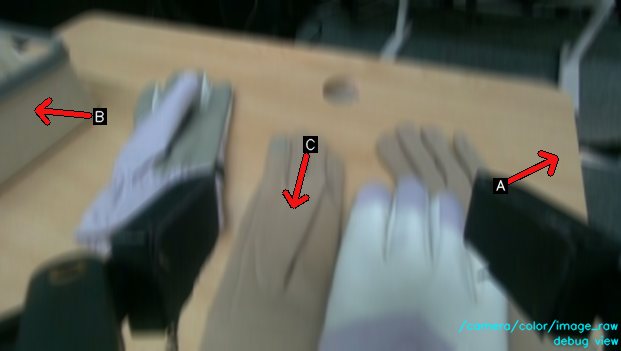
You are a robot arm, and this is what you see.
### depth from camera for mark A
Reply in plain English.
About 11.8 inches from the camera.

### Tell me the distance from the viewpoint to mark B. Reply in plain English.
12.8 inches.

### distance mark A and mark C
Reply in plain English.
approx 10.0 inches

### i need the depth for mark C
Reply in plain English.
Depth: 10.2 inches.

